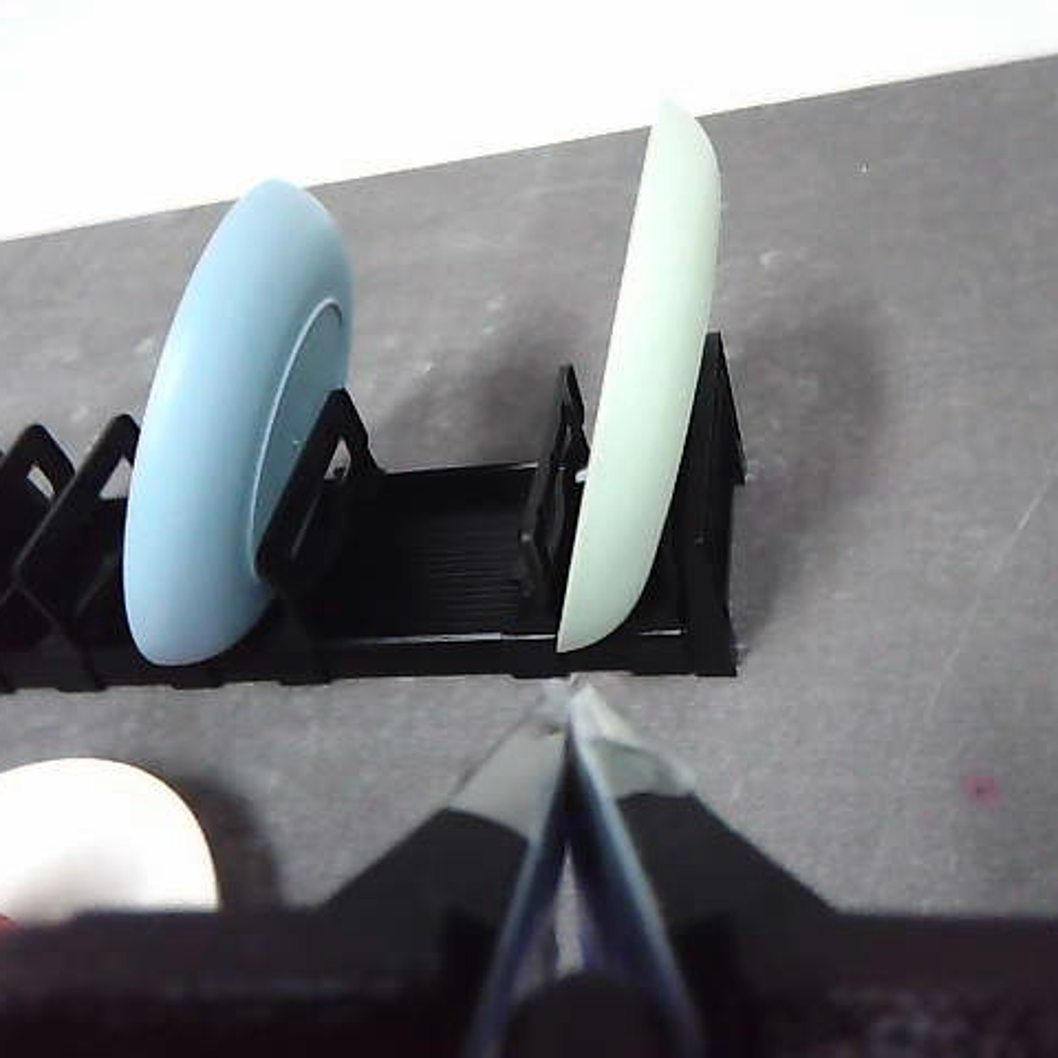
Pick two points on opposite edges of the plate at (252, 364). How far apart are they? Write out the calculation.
Physical size ~ 18.2 cm
Edge pixels: (154, 659), (310, 198)
Size in pixels = sqrt((310 - 154)**2 + (659 - 198)**2) = 487 px
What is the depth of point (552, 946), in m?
0.118
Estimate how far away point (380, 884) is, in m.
0.082
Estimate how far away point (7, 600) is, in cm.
48.9
